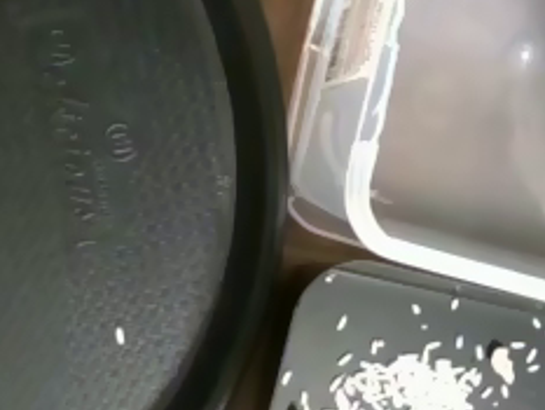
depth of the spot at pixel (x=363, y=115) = 22.1 centimetres
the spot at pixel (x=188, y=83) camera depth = 29.8 centimetres
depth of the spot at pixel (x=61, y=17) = 28.4 centimetres
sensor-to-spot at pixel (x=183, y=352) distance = 30.7 centimetres
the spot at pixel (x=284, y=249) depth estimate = 31.3 centimetres
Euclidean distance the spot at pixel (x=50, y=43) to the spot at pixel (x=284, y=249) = 12.2 centimetres
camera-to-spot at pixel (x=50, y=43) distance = 28.3 centimetres
